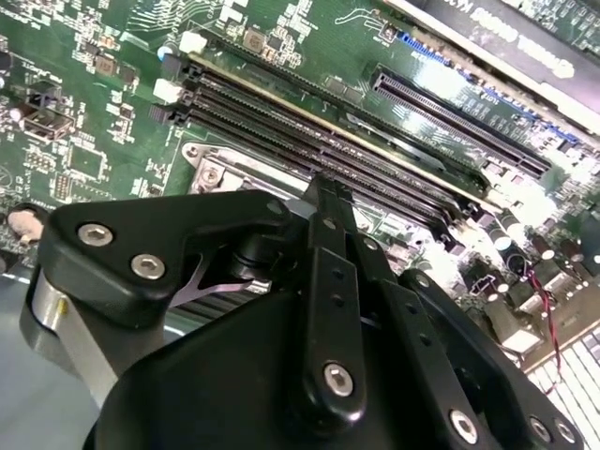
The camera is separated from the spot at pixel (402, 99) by 0.148 meters.
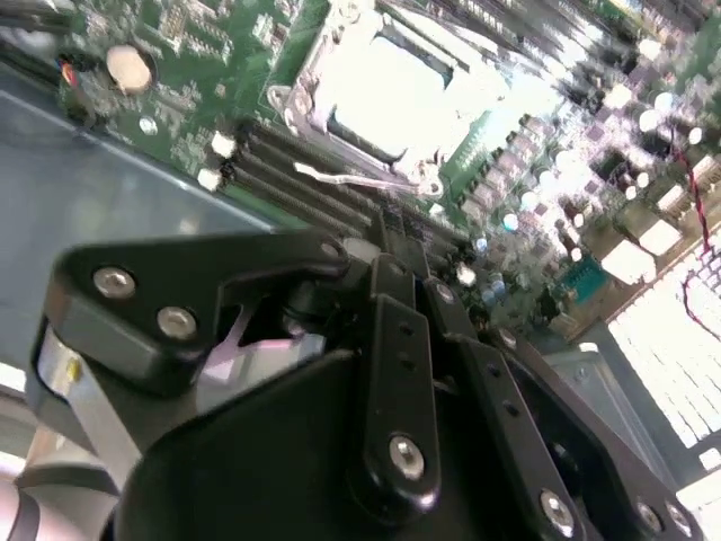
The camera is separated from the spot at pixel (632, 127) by 0.221 meters.
